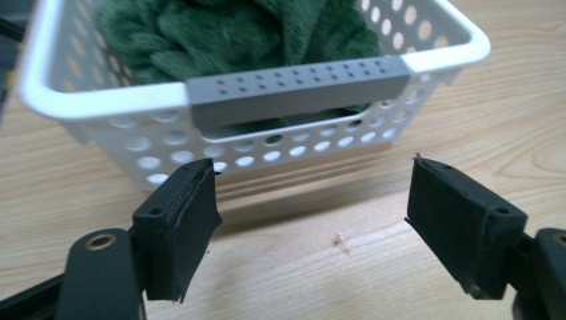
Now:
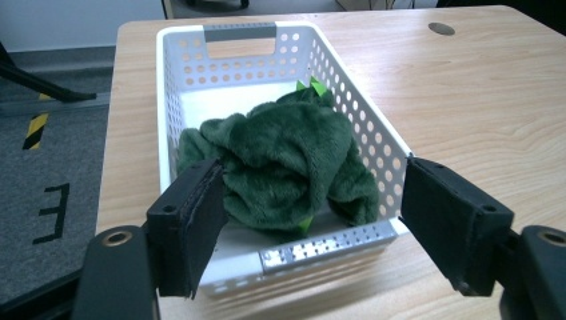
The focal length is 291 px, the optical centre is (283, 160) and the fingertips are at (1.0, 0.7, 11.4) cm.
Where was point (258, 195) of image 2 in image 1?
[204, 35]
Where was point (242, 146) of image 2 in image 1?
out of view
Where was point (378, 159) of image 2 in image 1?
[385, 23]
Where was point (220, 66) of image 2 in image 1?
out of view
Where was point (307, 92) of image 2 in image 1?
out of view
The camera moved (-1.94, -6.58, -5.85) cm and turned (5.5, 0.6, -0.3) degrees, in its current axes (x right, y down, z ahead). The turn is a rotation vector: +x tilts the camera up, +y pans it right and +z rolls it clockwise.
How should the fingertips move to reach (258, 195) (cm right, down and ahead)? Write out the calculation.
Same point in image 1: (204, 35)
Lens distortion: small
With the camera's turn undone = (204, 35) rotated by (-5.5, -0.6, 0.3) degrees = (204, 66)
Disparity in y = 66 − 195 = -129 px
Pixels from centre = 66 − 160 = -94 px
Depth = (focal length × move down − pixels from centre × move ahead) ÷ disparity = (291 × (-6.58) − (-94) × (-5.85)) ÷ (-129) = (-1914.78 − 549.9) ÷ (-129) = -2464.68 ÷ (-129) = 19.1 cm
Right of the camera = (x − centre x) × depth ÷ focal length = (258 − 283) × 19.1 ÷ 291 = -1.6 cm
Down from the camera = (y − centre y) × depth ÷ focal length = (195 − 160) × 19.1 ÷ 291 = 2.3 cm
From the fingertips = (right, down, depth) − fingertips = (-1.6, 2.3, 19.1) − (1.0, 0.7, 11.4) = (-2.6, 1.6, 7.7) cm
Between the fingers? no
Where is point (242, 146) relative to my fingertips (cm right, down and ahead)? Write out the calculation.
Same point in image 1: out of view, so can't triangulate
Estimated depth ≈ 19.3 cm
Right of the camera = (x − centre x) × depth ÷ focal length = (242 − 283) × 19.3 ÷ 291 = -2.7 cm
Down from the camera = (y − centre y) × depth ÷ focal length = (146 − 160) × 19.3 ÷ 291 = -0.9 cm
From the fingertips = (right, down, depth) − fingertips = (-2.7, -0.9, 19.3) − (1.0, 0.7, 11.4) = (-3.7, -1.6, 7.9) cm
Between the fingers? no
